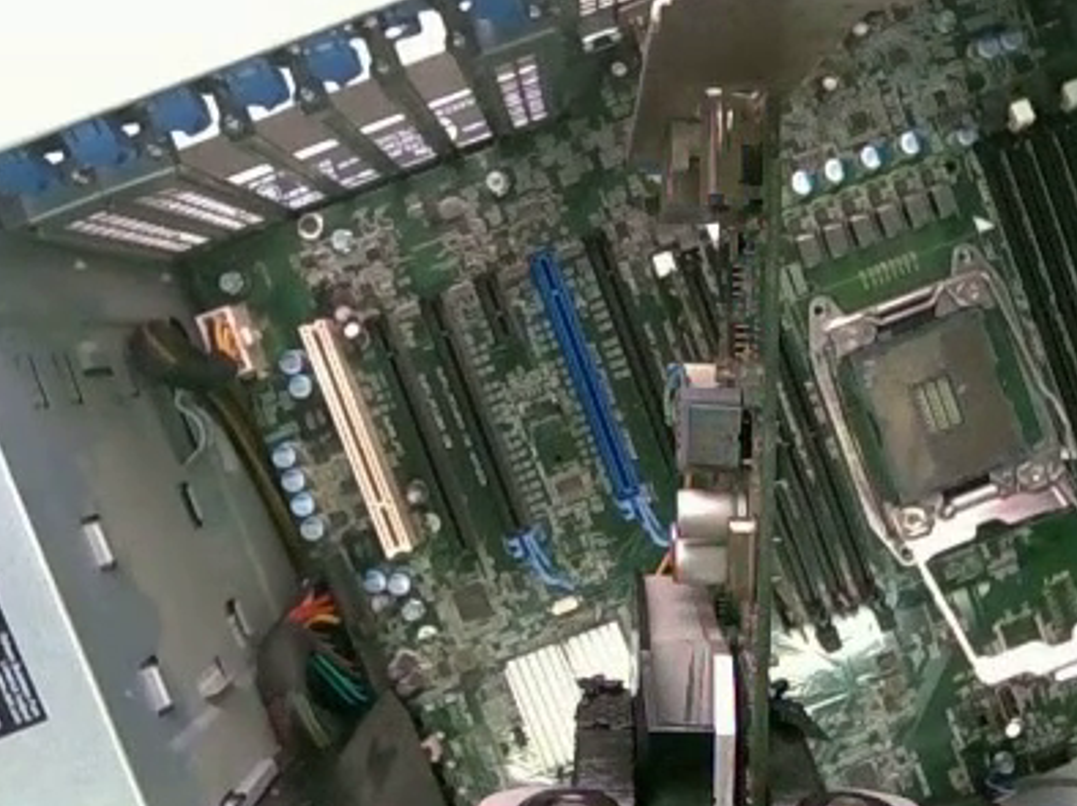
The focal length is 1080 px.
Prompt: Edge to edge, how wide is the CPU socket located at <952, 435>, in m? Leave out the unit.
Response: 0.079

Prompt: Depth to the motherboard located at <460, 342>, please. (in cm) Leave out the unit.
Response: 38.0

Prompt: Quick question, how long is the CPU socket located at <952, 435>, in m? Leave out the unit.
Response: 0.138

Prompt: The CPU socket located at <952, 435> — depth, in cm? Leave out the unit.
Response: 38.8

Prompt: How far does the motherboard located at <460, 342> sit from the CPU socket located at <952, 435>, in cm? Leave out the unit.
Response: 17.9

